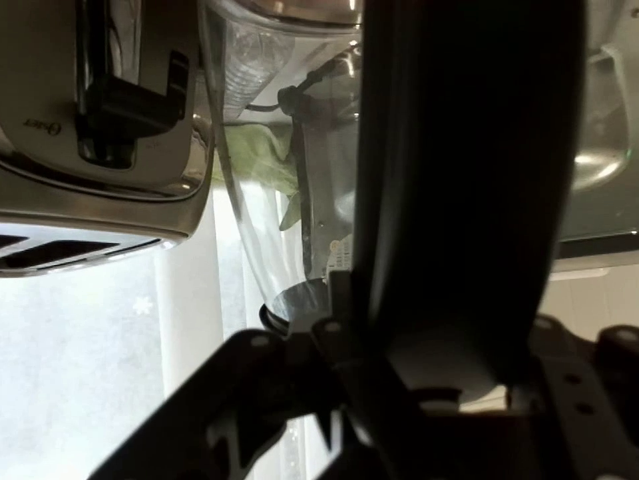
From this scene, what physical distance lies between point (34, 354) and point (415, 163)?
61.7cm

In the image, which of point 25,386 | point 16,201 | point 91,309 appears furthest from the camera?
point 91,309

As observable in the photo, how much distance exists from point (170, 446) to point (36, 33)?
0.19 m

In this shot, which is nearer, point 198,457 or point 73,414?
point 198,457

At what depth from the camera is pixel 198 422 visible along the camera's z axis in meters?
0.09

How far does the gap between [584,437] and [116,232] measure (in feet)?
0.68

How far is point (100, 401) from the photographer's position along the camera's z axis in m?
0.62

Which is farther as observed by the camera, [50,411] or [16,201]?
[50,411]

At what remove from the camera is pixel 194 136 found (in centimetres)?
25.4

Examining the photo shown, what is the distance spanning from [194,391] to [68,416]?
0.60m

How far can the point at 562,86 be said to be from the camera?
3.46 inches

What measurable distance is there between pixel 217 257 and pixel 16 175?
563mm

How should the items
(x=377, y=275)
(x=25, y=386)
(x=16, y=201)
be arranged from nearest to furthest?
(x=377, y=275), (x=16, y=201), (x=25, y=386)

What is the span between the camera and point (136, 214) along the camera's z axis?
0.23m

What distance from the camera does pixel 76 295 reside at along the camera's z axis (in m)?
0.62

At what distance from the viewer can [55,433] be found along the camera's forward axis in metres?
0.58

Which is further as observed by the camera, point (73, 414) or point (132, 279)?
point (132, 279)

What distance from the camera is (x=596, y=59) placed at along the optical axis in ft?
1.06

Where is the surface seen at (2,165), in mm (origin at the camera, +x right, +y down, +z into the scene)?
(-121, -28, 188)

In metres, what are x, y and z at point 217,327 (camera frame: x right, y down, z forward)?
(-0.154, 0.133, 0.739)

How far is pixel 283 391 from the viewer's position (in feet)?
0.39

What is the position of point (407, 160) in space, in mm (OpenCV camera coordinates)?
(18, -16, 99)

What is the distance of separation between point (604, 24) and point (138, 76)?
11.73 inches
